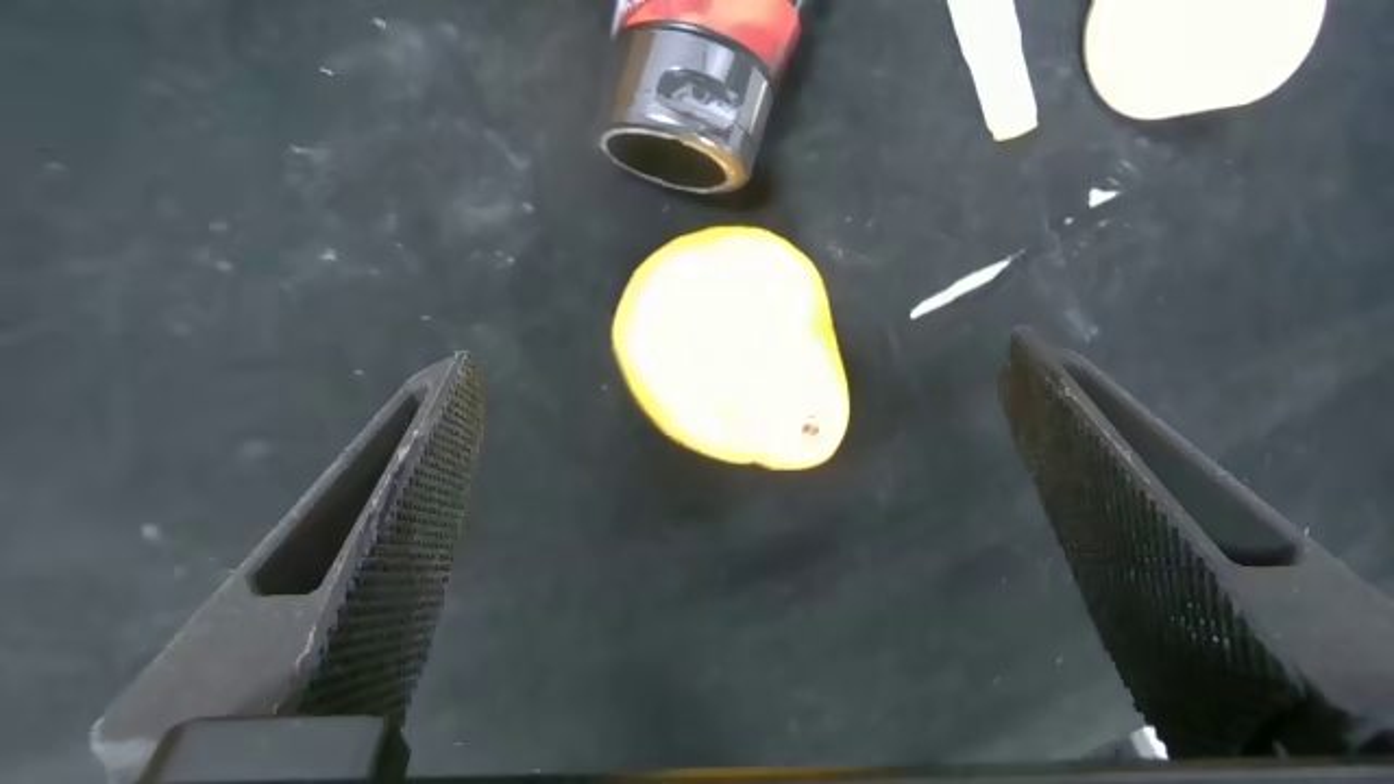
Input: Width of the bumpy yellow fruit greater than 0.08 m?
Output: nope
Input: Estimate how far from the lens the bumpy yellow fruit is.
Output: 0.19 m
